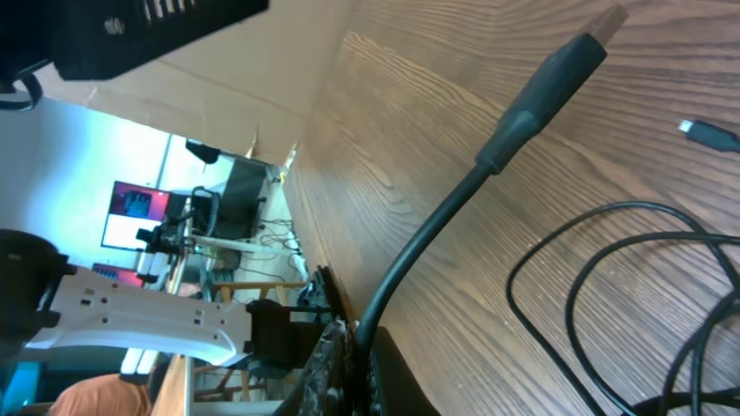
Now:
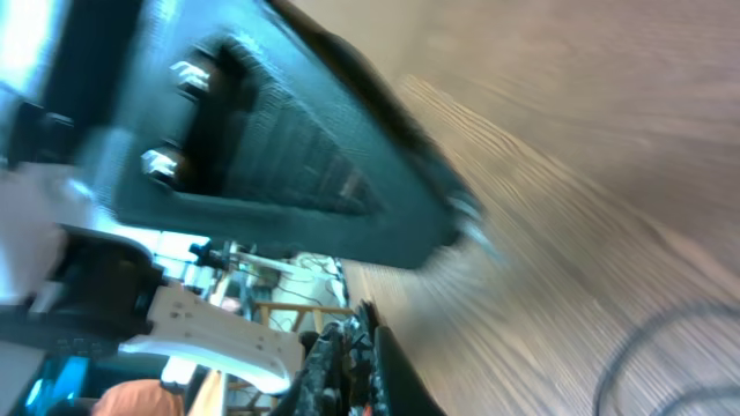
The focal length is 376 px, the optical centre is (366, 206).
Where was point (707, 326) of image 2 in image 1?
[635, 244]
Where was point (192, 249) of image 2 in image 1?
[140, 235]
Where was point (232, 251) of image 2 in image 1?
[186, 234]
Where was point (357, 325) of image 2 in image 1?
[312, 289]
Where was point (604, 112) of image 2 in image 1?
[539, 50]
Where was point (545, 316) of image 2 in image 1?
[492, 256]
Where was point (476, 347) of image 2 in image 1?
[430, 296]
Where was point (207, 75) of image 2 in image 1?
out of view
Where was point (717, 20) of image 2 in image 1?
out of view
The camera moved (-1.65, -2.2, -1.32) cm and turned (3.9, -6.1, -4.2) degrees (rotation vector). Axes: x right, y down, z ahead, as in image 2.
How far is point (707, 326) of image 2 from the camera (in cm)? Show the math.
Match in image 1: (635, 244)
Lens distortion: small
With the camera's turn undone = (635, 244) rotated by (-3.9, 6.1, 4.2) degrees = (700, 298)
Parallax in y = 298 - 326 = -28 px
Pixels from centre = 298 - 206 = 92 px
Depth = (focal length · move down - pixels from centre · move ahead) / parallax = (376 · (-2.2) - 92 · (-1.32)) / (-28) = (-827.2 - (-121.44)) / (-28) = -705.76 / (-28) = 25.2 cm
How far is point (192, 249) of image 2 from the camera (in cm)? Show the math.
Match in image 1: (140, 235)
Lens distortion: small
With the camera's turn undone = (140, 235) rotated by (-3.9, 6.1, 4.2) degrees = (188, 244)
Parallax in y = 244 - 249 = -5 px, too small to triangulate
Depth ≈ 263.5 cm
